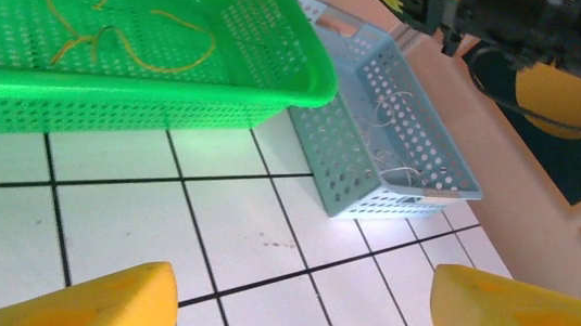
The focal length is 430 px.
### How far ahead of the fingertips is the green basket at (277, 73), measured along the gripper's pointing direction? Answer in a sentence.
The forward offset of the green basket at (277, 73) from the gripper's fingertips along the gripper's axis is 38.0 cm.

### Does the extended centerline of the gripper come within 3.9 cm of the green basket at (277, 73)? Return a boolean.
False

